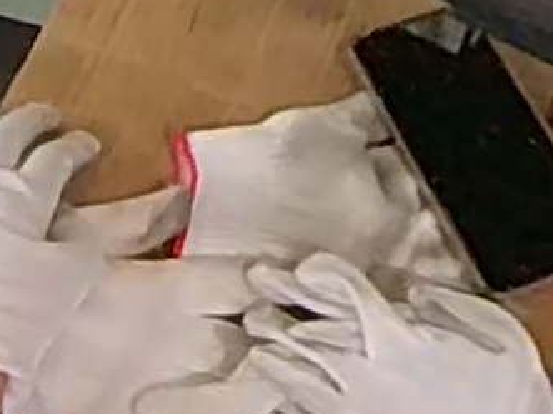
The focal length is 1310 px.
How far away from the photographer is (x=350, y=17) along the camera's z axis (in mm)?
745

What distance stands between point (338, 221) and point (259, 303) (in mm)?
67

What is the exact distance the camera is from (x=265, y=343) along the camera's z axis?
63.0 cm

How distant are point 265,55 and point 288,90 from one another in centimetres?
2.6

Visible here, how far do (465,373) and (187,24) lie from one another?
255 mm

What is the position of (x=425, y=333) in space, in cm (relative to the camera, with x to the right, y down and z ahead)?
(6.9, 5.9, 61.7)

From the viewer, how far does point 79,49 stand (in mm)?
714

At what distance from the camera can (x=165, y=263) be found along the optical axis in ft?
2.141

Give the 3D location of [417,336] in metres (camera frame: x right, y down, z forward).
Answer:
(0.065, 0.060, 0.617)

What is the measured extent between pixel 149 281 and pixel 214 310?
0.035m

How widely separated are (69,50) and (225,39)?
8.8 cm

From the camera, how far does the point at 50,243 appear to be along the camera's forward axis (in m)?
0.628

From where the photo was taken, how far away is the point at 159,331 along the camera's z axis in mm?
645

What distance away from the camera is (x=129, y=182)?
0.685 m

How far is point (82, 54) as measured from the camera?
714 mm

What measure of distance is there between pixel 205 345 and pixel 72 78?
16.7 centimetres

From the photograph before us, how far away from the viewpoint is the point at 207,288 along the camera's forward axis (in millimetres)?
650

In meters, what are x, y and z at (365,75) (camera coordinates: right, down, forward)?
(0.047, -0.070, 0.708)
